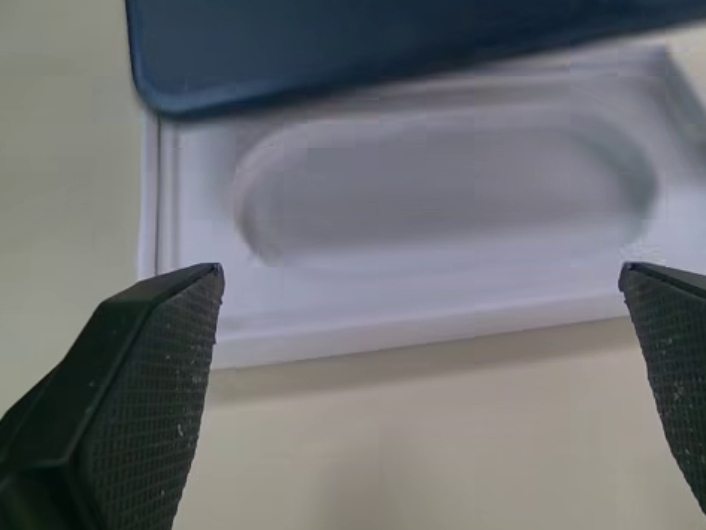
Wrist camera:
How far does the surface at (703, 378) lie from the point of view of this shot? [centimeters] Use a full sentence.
The surface at (703, 378) appears at a camera distance of 7.6 centimeters.

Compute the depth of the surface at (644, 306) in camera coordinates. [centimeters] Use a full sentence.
The camera is separated from the surface at (644, 306) by 9.4 centimeters.

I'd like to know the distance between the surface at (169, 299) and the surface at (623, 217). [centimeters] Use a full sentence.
Taking depth into account, the surface at (169, 299) and the surface at (623, 217) are 15.5 centimeters apart.

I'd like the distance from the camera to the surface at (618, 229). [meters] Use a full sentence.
The surface at (618, 229) is at a depth of 0.183 meters.

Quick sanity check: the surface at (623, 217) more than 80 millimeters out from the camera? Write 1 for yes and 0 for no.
1

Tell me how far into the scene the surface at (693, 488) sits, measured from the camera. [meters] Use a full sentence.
The estimated depth of the surface at (693, 488) from the camera is 0.079 meters.

